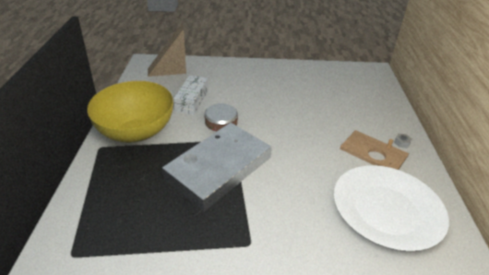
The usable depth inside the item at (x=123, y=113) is 83 millimetres.
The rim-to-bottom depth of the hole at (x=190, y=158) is 10 millimetres.
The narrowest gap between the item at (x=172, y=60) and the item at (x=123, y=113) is 170 millimetres.
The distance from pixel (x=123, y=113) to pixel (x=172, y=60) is 252 millimetres.
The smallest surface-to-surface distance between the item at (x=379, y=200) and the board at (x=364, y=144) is 12 millimetres.
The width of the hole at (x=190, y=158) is 31 millimetres.
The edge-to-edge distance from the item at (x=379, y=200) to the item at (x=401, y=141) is 105 millimetres.
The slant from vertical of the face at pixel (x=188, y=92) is 90 deg.
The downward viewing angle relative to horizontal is 40 deg.
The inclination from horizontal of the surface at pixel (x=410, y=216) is 0 deg.
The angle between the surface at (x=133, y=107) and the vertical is 49 deg.
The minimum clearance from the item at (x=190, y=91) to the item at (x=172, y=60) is 86 millimetres.
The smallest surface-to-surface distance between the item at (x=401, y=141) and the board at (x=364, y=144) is 18 millimetres.
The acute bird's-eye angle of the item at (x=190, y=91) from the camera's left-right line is 77 deg.
